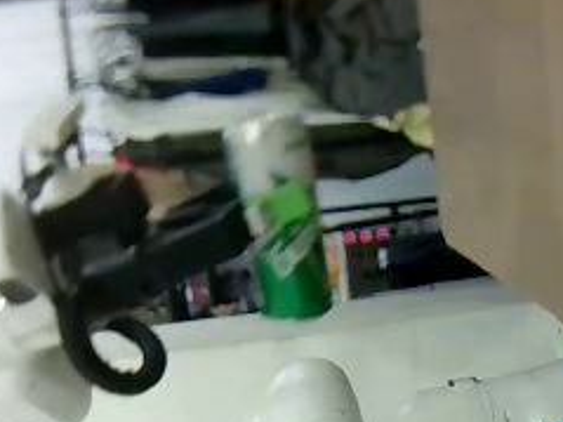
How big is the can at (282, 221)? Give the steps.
Physical size ≈ 13.2 cm
Endpoints: (261, 116), (302, 320)
Apparent size = √((302 − 261)² + (320 − 116)²) = 208 px
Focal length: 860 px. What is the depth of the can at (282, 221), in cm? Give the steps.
Depth = focal length × physical size ÷ apparent size = 860 × 13.2 ÷ 208 = 54.6 cm
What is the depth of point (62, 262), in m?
0.549
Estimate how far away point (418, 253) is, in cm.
267.0
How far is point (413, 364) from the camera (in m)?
1.656
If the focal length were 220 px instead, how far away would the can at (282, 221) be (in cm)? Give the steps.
Depth = focal length × physical size ÷ apparent size = 220 × 13.2 ÷ 208 = 14.0 cm
